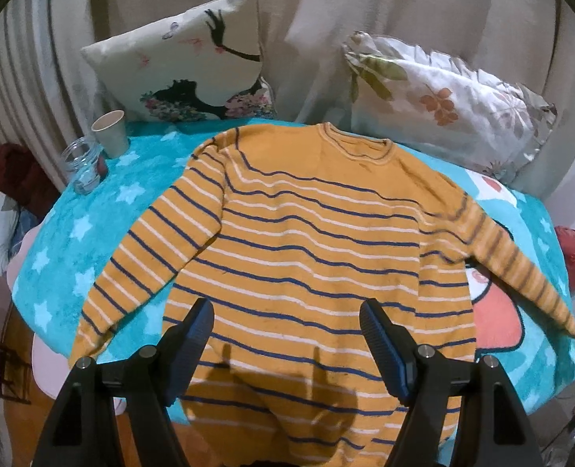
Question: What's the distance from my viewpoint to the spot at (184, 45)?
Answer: Looks like 26.1 centimetres.

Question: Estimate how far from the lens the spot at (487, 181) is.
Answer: Maybe 39.3 centimetres.

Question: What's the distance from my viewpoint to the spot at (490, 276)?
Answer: I'd say 27.8 centimetres.

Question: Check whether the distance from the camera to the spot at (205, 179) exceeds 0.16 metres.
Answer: Yes

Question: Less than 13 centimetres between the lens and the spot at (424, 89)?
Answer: No

